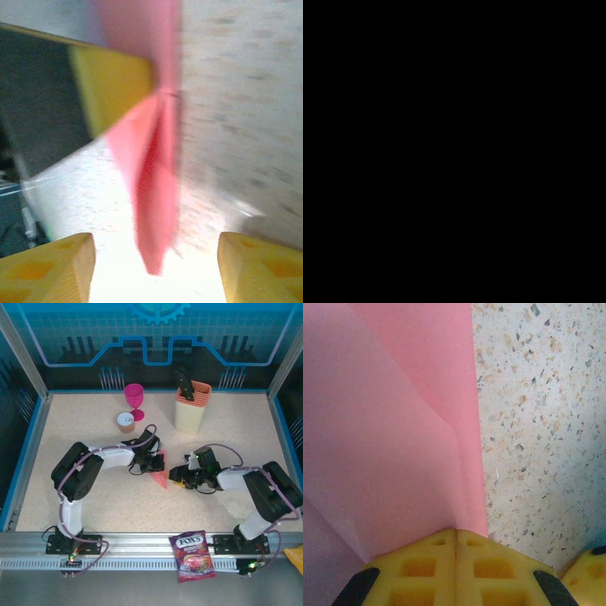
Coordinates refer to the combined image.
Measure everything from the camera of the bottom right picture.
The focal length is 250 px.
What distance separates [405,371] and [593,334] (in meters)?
0.092

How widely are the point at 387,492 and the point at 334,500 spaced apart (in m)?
0.014

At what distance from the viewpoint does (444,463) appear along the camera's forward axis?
8.0 cm

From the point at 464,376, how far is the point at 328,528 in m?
0.059

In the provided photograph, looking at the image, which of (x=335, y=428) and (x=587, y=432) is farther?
(x=587, y=432)

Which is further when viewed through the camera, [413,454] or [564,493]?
[564,493]

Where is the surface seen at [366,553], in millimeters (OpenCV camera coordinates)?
(-26, 30, 73)

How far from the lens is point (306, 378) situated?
0.183ft

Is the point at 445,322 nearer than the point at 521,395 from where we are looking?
Yes

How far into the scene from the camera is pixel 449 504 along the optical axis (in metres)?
0.085

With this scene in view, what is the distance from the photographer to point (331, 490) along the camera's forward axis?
0.064 metres

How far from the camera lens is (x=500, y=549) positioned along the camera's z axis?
0.245ft

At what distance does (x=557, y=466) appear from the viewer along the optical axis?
0.117 meters

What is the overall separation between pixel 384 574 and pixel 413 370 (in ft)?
0.180

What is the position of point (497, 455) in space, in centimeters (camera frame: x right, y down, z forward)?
(1.7, 0.1, 9.7)

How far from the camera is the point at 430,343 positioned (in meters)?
0.069

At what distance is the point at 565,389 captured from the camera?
0.356ft

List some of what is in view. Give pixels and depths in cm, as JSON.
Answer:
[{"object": "creased pink paper plane", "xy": [376, 429], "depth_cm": 6.6}]
